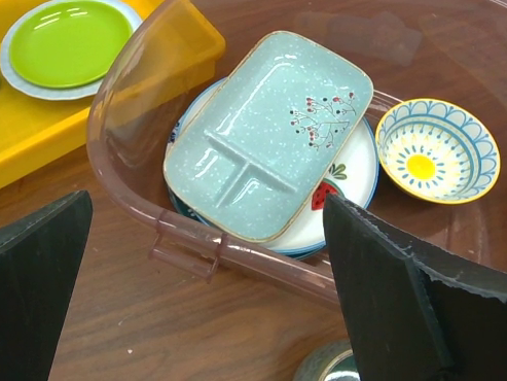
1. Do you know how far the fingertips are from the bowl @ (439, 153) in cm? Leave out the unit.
39.0
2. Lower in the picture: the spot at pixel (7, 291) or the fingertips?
the spot at pixel (7, 291)
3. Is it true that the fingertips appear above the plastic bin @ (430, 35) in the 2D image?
no
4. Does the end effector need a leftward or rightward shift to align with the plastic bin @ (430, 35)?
right
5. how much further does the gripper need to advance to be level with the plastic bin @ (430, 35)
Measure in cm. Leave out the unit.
28.6
